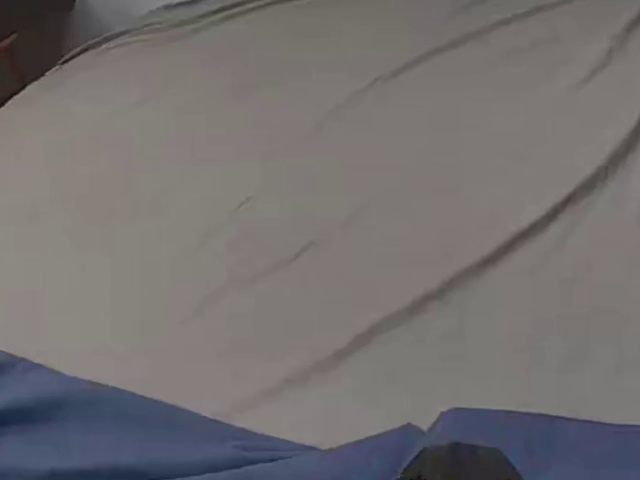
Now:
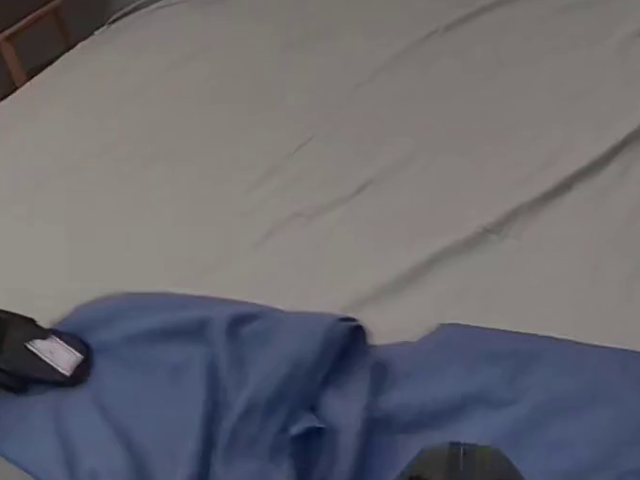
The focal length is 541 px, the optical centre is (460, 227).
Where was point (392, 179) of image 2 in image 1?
[334, 240]
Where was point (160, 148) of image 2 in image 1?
[103, 202]
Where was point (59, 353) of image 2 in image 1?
moved
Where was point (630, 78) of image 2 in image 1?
[578, 125]
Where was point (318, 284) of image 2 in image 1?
[258, 355]
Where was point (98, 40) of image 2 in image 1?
[48, 81]
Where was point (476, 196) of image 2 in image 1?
[420, 258]
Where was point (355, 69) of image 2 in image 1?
[300, 118]
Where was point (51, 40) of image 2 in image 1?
[4, 79]
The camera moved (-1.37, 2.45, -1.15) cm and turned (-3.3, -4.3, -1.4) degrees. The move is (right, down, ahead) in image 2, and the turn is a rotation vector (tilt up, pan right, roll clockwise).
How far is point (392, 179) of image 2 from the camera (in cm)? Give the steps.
In image 1: (334, 240)
Lens distortion: small
Without the rotation = (334, 240) rotated by (3.3, 4.3, 1.4) degrees = (376, 206)
Disparity in y = 206 - 179 = 27 px
Pixels from centre = 206 - 227 = -21 px
Depth = (focal length * move down - pixels from centre * move ahead) / disparity = (541 * 2.45 - (-21) * (-1.15)) / 27 = (1325.45 - 24.15) / 27 = 1301.3 / 27 = 48.2 cm
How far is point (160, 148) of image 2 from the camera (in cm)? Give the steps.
In image 1: (103, 202)
Lens distortion: too large to triangulate
Depth by eye ~ 59.0 cm
